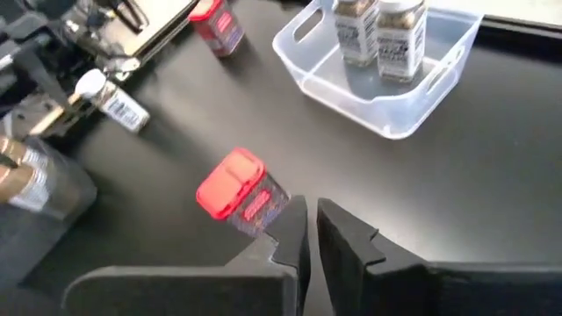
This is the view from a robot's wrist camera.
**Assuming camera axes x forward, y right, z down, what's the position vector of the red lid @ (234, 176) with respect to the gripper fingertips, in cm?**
[16.1, -5.7, -0.3]

